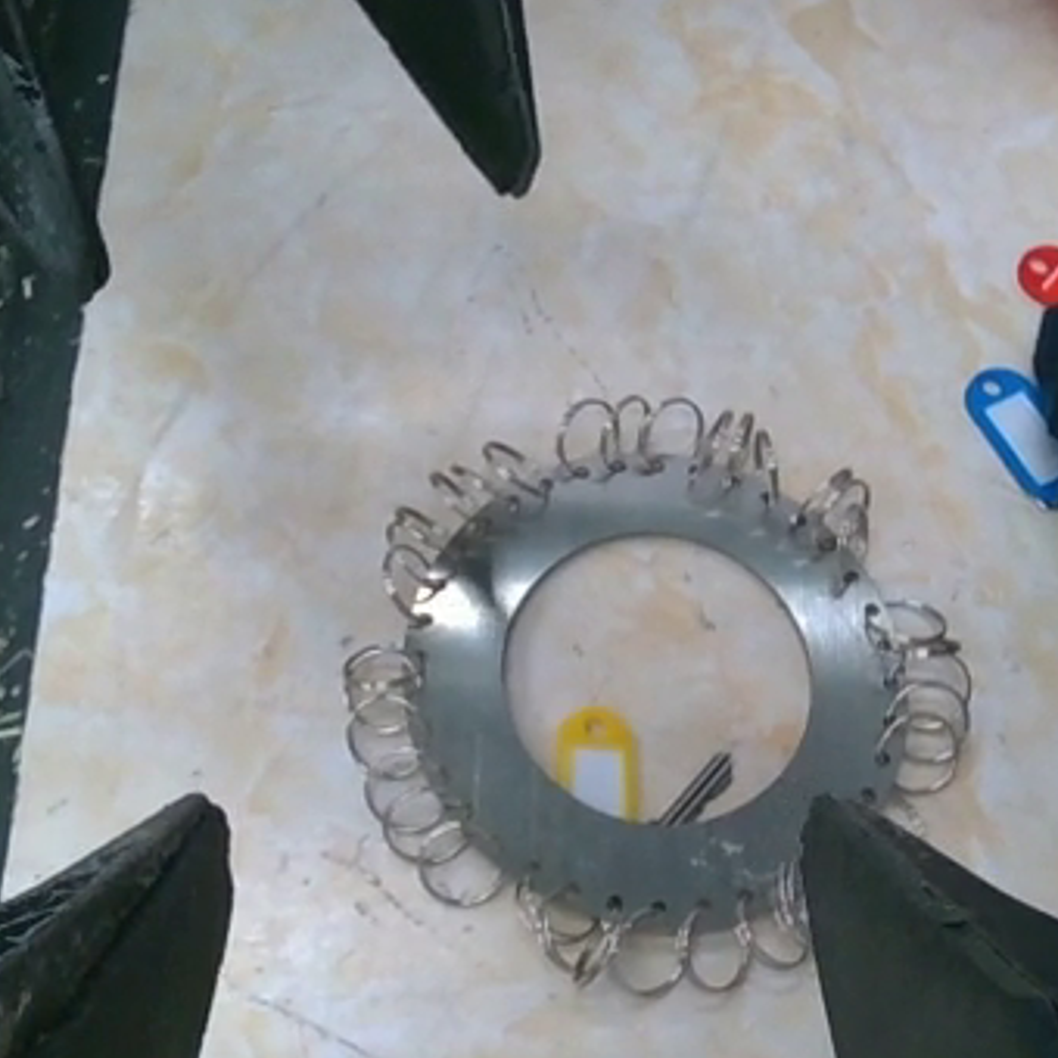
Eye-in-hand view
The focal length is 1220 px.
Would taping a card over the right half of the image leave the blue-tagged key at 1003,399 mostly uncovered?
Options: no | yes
no
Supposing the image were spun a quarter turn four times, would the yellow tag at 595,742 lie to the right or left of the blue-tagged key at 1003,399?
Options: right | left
left
